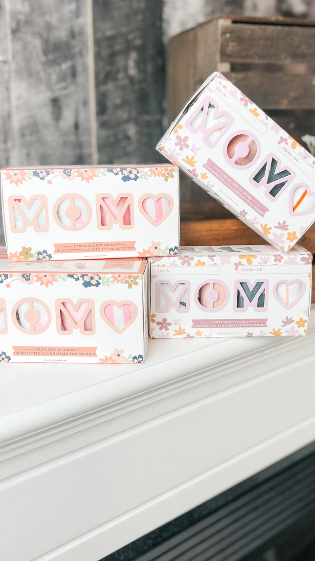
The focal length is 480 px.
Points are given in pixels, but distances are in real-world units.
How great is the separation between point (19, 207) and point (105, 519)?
41cm

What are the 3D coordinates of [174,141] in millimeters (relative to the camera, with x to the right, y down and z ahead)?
(22, -182, 613)

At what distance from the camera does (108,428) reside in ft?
1.94

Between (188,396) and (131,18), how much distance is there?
88cm

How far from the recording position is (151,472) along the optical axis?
0.65 meters

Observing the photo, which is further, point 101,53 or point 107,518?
point 101,53

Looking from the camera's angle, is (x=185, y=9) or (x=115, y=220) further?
(x=185, y=9)

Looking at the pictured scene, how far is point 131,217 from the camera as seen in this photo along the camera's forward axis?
2.04ft

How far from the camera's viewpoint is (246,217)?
25.5 inches

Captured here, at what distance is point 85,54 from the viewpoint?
1028 mm

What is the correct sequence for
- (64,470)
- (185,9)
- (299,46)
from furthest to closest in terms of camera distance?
(185,9) > (299,46) > (64,470)

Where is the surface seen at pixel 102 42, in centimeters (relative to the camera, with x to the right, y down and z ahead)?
(-12, -53, 104)

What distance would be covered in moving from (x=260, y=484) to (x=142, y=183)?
2.07 feet

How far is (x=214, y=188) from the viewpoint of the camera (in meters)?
0.64

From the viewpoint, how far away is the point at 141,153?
1179 millimetres

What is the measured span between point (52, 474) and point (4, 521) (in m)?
0.07

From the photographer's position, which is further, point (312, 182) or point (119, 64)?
point (119, 64)

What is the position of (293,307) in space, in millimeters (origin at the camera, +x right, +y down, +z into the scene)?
(191, 38, 674)

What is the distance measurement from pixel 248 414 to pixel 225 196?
0.34m

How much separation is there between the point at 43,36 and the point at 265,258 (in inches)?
27.6

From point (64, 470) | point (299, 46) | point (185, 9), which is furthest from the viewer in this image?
point (185, 9)

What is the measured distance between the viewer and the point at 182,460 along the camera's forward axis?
0.67 meters

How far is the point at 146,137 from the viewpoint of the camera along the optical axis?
118 centimetres
